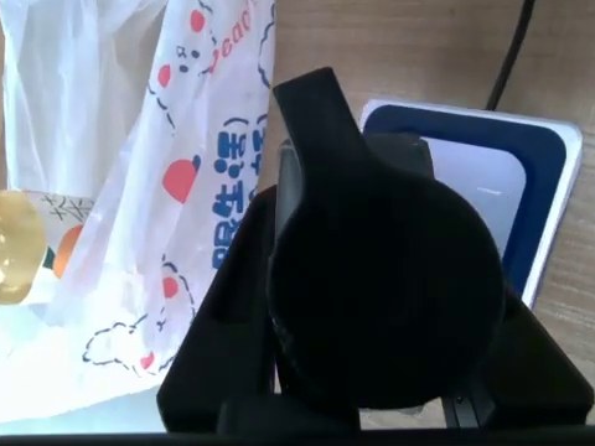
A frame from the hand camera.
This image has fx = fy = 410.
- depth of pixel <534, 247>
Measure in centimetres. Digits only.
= 14.9
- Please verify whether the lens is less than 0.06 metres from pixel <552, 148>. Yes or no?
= No.
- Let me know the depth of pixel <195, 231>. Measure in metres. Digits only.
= 0.241
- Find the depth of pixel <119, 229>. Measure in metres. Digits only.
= 0.213
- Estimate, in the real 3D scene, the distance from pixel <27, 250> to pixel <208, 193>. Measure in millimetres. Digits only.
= 106
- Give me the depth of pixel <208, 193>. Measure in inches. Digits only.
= 9.5
